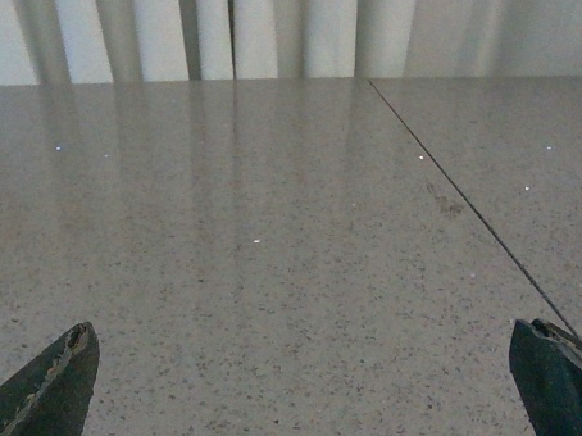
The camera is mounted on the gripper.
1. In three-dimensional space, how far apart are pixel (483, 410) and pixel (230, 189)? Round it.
Around 10 in.
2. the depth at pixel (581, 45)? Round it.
Depth: 30 in.
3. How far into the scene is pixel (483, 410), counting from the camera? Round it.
It's 9 in away.
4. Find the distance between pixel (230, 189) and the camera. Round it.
Its depth is about 17 in.
